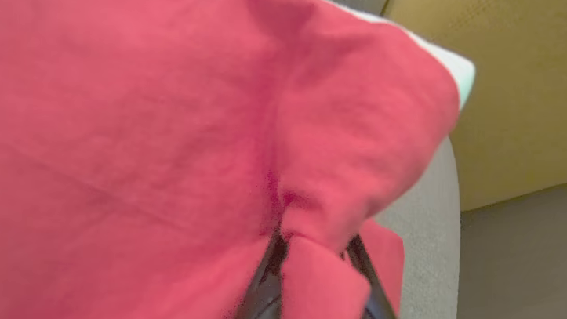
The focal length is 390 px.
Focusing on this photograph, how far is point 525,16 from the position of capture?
13.15 inches

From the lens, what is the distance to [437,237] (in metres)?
0.300

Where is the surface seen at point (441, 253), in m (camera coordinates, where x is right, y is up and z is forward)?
(0.127, -0.075, 0.296)

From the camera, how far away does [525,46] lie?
0.350 metres

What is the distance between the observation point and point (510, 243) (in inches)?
19.99

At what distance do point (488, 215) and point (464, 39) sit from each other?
0.298 m

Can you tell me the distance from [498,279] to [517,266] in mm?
34

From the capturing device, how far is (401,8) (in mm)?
435

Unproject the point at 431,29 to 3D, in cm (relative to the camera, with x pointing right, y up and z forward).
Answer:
(15.1, 13.2, 39.5)

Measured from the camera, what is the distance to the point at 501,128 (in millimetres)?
430

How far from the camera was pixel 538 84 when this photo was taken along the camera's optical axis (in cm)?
37.3

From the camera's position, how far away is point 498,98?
15.75 inches

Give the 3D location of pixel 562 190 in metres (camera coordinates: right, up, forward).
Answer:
(0.366, -0.039, 0.477)

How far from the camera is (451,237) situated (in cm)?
31.5
